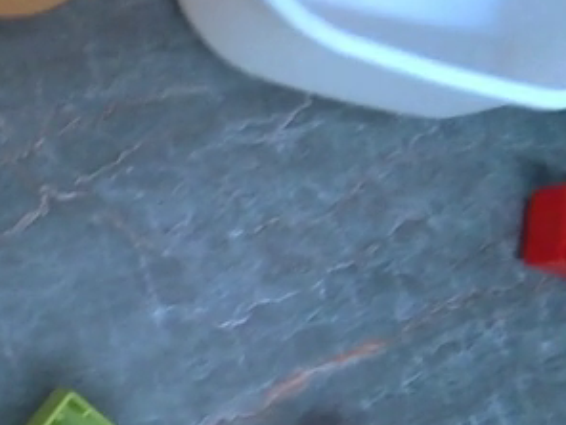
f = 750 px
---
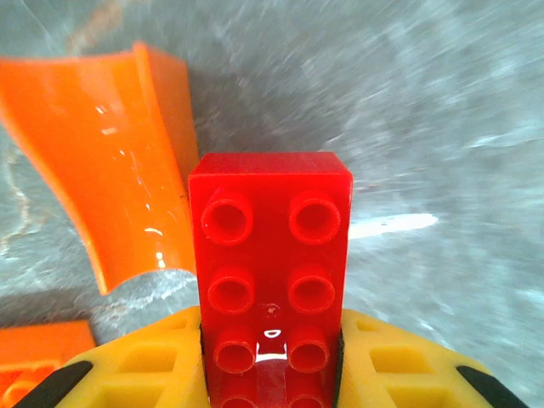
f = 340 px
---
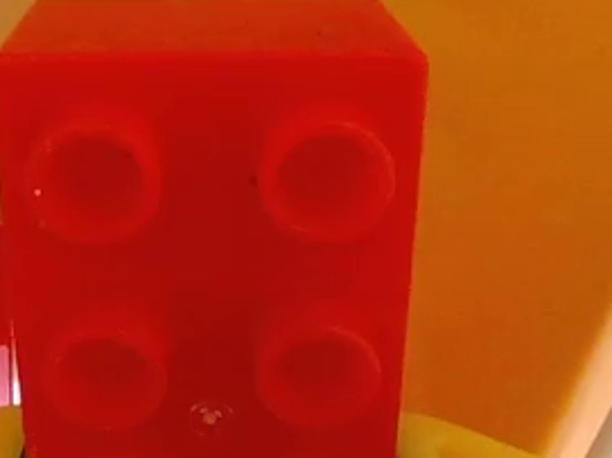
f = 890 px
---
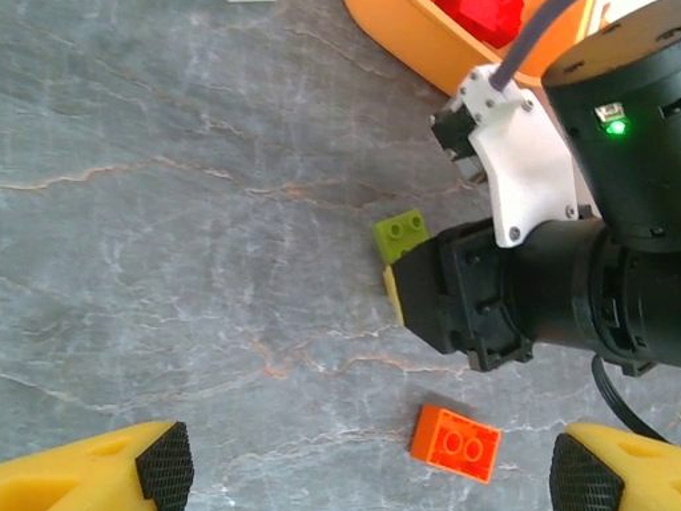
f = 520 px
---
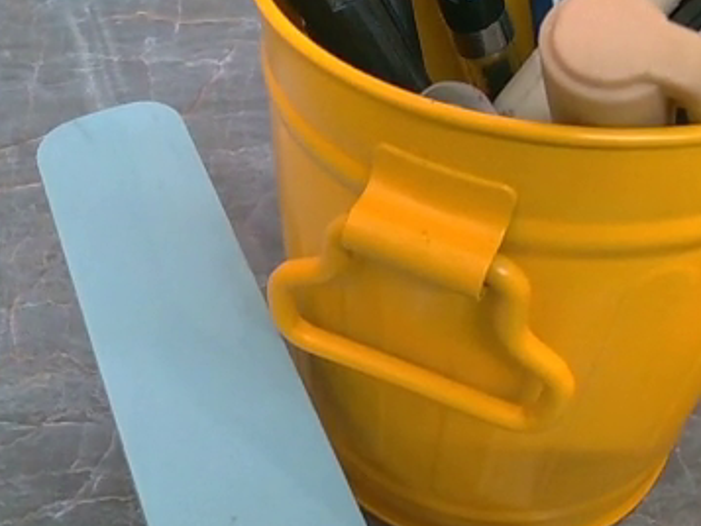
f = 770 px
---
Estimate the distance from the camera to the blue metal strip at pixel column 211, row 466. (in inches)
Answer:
~4.7 in
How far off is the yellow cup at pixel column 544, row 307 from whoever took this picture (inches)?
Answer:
~4.0 in
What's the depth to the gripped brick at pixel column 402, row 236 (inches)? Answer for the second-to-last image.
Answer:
~12.5 in
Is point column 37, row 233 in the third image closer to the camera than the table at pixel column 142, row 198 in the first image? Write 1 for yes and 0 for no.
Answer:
1
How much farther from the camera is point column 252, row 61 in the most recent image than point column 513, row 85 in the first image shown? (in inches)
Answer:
1.9 in
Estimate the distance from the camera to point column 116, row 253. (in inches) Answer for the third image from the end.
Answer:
~2.6 in
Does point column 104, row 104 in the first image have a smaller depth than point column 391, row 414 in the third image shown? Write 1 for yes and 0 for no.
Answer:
0
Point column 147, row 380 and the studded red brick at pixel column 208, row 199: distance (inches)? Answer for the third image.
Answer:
~0.6 in
